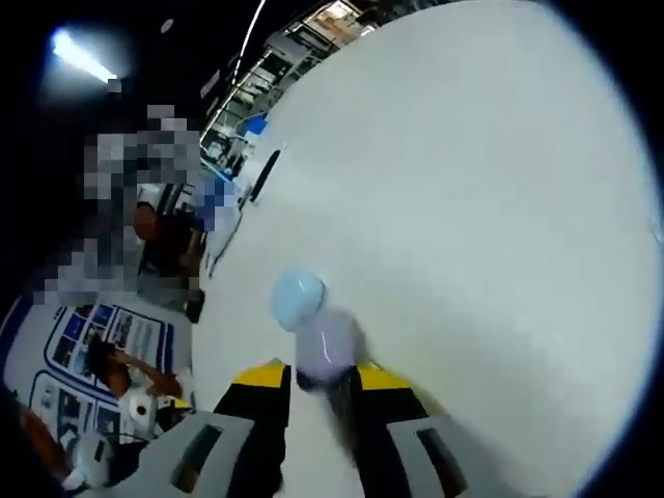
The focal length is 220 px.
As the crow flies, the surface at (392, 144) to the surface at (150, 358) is 210.3 cm.
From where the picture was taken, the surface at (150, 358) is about 129.0 cm away.
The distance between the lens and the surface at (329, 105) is 32.4 cm.
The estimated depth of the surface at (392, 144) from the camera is 16.6 cm.
